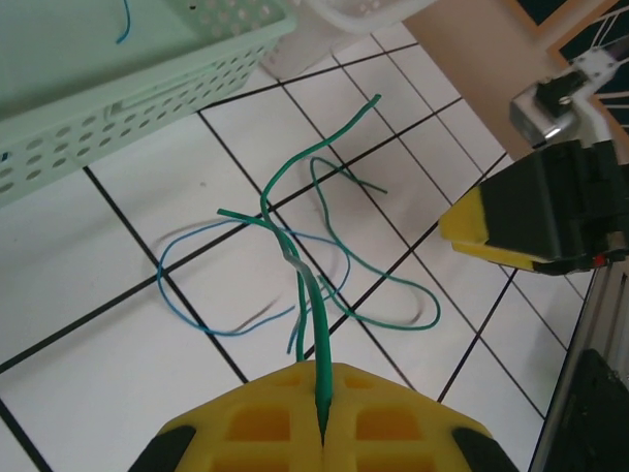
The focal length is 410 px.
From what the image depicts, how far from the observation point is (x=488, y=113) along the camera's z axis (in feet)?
2.005

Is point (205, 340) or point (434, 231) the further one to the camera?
point (434, 231)

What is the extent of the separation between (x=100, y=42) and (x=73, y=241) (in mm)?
161

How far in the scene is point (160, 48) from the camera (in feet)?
1.077

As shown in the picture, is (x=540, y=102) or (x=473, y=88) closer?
(x=540, y=102)

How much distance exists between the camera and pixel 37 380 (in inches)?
7.91

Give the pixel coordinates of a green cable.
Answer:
(318, 314)

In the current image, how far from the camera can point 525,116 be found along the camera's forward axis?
10.57 inches

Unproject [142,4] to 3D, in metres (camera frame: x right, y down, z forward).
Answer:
(-0.144, -0.193, 0.338)

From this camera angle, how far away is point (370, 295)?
0.331 metres

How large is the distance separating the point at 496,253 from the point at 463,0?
44.6cm

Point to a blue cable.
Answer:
(175, 309)

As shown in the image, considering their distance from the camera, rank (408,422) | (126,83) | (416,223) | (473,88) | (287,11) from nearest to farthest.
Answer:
1. (408,422)
2. (126,83)
3. (287,11)
4. (416,223)
5. (473,88)

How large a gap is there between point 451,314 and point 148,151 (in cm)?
28.7

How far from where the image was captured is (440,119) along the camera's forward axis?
0.515 meters

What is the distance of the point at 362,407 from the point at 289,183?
0.279 meters

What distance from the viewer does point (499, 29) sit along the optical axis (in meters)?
0.558

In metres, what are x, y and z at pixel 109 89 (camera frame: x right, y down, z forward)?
(-0.099, -0.071, 0.196)

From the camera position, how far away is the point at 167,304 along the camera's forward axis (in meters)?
0.248
